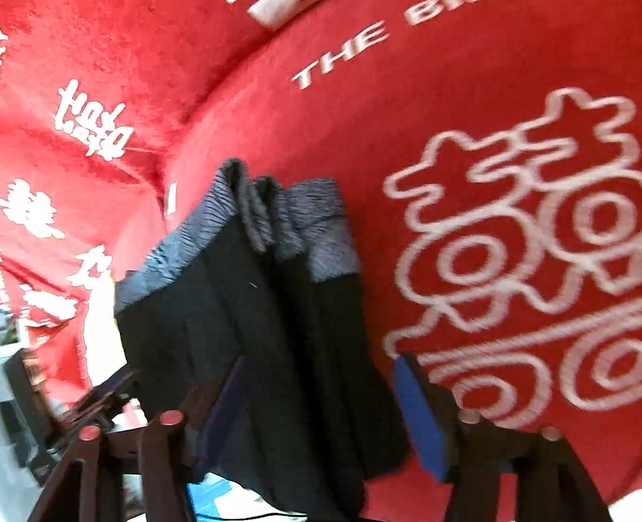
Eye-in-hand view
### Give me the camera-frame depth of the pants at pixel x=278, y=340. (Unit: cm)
13 cm.

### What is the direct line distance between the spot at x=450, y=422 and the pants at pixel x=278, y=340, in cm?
8 cm.

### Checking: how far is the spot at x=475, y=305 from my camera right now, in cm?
14 cm.

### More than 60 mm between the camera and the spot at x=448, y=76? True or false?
True.

